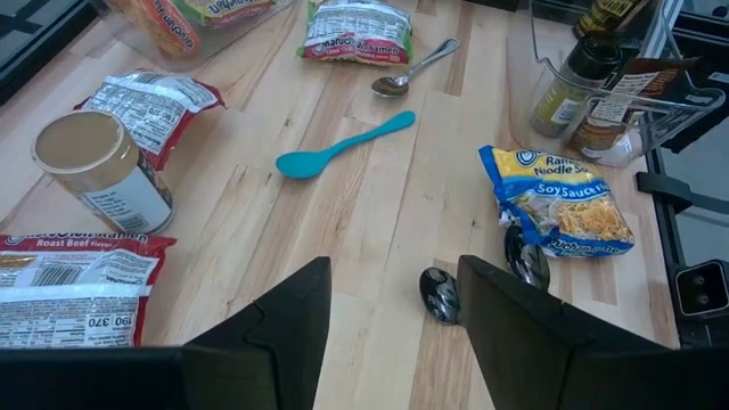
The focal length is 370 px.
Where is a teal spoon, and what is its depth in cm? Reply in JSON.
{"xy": [300, 164], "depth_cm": 38.3}
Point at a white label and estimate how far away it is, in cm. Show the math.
Location: (130, 203)
Edge pixels: (110, 219), (153, 186)
Size in the image = √((153 - 110)² + (219 - 186)²) = 54 px
Physical size ≈ 4.1 cm
Depth = focal length × physical size / size in the image = 370 × 4.1 / 54 = 28.1 cm
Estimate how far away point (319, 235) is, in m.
0.36
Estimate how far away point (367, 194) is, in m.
0.38
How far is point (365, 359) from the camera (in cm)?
30.4
